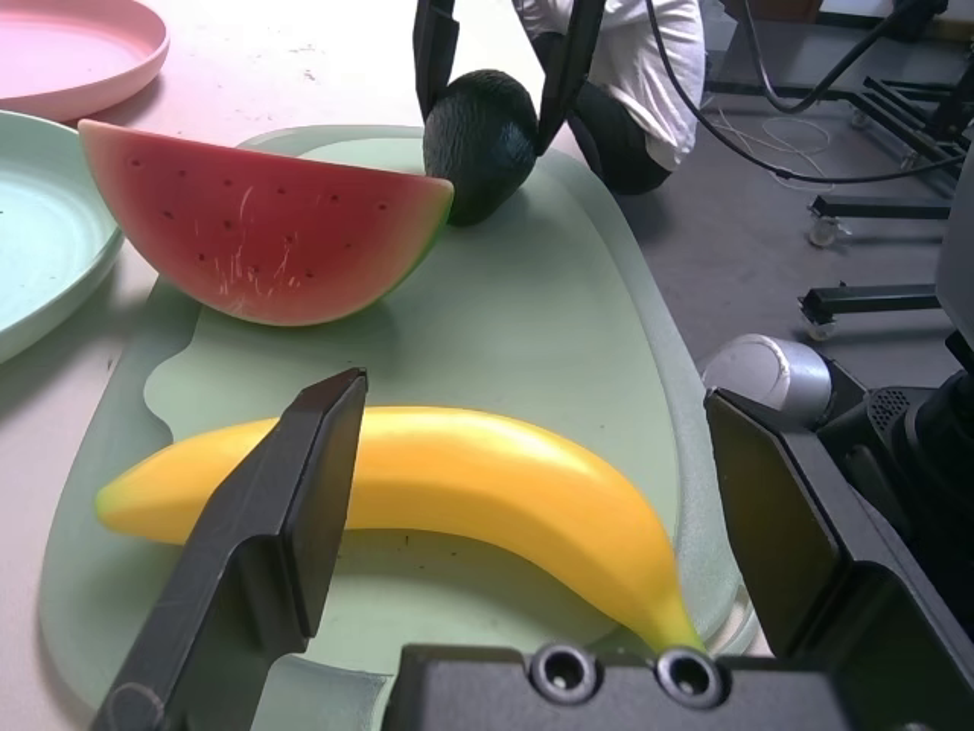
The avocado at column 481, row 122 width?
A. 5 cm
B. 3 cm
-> A
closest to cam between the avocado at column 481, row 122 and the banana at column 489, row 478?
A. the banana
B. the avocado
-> A
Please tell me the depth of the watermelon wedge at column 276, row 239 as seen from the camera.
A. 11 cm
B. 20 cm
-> B
